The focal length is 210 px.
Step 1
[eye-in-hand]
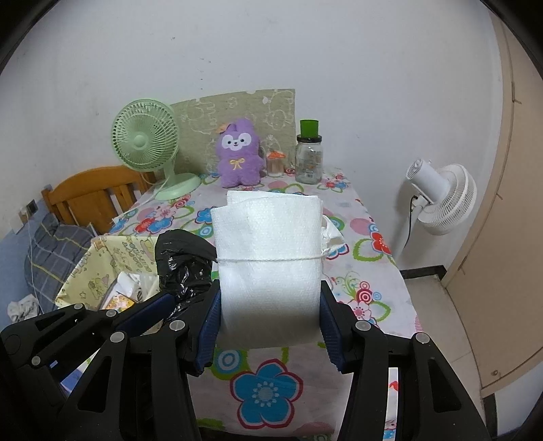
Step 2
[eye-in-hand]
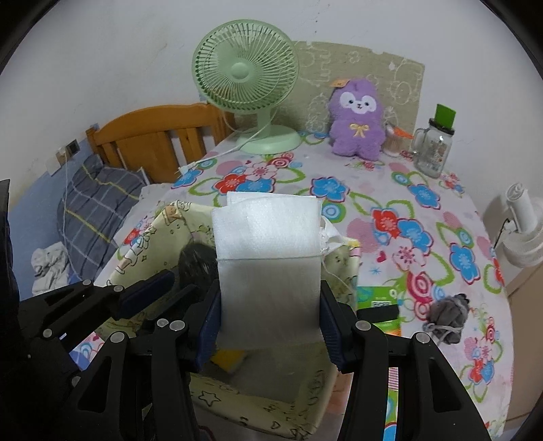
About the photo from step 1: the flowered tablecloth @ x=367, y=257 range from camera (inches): 14
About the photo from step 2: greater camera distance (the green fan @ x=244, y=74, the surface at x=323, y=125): surface at x=323, y=125
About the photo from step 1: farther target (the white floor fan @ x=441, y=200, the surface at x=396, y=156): surface at x=396, y=156
